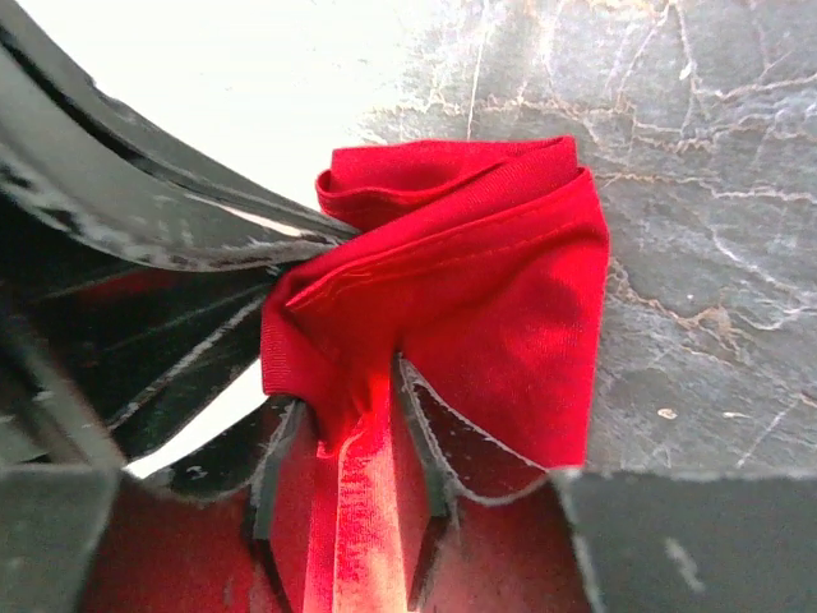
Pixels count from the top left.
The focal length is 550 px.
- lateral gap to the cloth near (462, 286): 2.6 centimetres right
